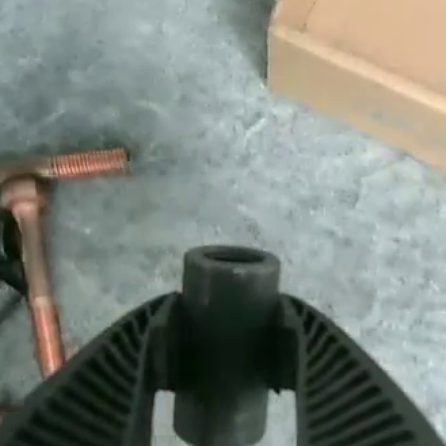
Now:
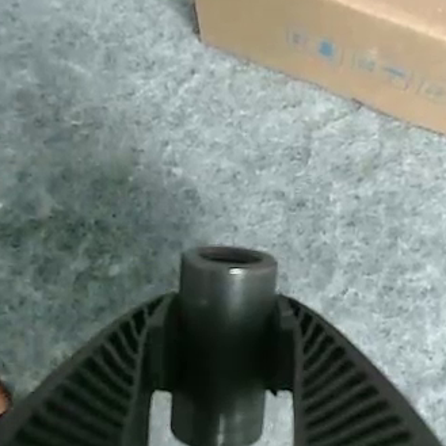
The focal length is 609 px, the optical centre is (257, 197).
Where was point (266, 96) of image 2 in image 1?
[322, 142]
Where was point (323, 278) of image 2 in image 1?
[363, 309]
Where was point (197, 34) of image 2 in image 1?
[263, 79]
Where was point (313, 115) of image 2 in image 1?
[363, 162]
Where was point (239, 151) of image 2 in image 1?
[296, 191]
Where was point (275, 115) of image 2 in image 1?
[330, 160]
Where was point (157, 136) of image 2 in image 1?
[225, 173]
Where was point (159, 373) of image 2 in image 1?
on the gripper
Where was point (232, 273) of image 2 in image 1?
moved
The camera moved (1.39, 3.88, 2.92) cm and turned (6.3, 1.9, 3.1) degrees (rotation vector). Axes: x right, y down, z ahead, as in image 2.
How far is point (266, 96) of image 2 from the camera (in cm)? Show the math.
Same point in image 1: (322, 142)
Lens distortion: small
With the camera's turn undone = (322, 142) rotated by (-6.3, -1.9, -3.1) degrees = (300, 206)
Shift in y = 206 - 96 = 110 px
Pixels from centre = 206 - 197 = 9 px
Depth = (focal length * move down - pixels from centre * move ahead) / shift = (609 * 3.88 - 9 * 2.92) / 110 = (2362.92 - 26.28) / 110 = 2336.64 / 110 = 21.2 cm
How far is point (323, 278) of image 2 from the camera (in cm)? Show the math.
Same point in image 1: (363, 309)
Lens distortion: small
With the camera's turn undone = (363, 309) rotated by (-6.3, -1.9, -3.1) degrees = (353, 374)
Shift in y = 374 - 278 = 96 px
Pixels from centre = 374 - 197 = 177 px
Depth = (focal length * move down - pixels from centre * move ahead) / shift = (609 * 3.88 - 177 * 2.92) / 96 = (2362.92 - 516.84) / 96 = 1846.08 / 96 = 19.2 cm
